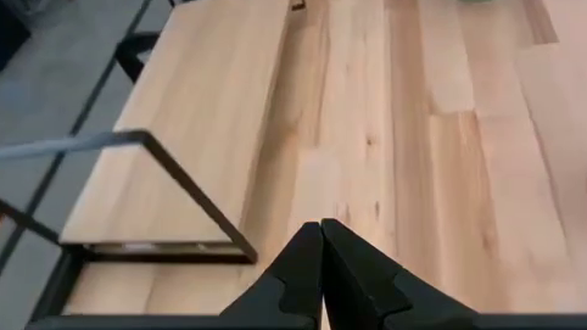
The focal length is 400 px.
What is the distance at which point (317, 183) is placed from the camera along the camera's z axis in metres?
0.390

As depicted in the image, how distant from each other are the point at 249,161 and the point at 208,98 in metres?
0.119

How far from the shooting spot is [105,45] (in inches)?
99.73

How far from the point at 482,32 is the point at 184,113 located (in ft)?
1.137

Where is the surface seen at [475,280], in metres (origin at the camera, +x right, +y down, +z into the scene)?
(0.135, 0.086, 0.296)

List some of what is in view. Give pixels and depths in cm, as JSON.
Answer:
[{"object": "shelf", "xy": [217, 104], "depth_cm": 43.8}]

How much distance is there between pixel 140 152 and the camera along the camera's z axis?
0.426m

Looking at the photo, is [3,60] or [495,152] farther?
[3,60]

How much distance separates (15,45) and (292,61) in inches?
134.22

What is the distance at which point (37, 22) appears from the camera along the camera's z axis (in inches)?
124.13

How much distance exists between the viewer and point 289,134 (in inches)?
17.36

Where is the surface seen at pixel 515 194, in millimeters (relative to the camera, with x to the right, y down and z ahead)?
(181, 24, 326)

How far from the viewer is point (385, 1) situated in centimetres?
53.3

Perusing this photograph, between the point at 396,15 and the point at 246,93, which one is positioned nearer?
the point at 246,93

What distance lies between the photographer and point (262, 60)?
0.462 metres

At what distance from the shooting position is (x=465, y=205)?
0.333 meters

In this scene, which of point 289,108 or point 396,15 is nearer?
point 289,108

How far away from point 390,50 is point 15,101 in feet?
9.006
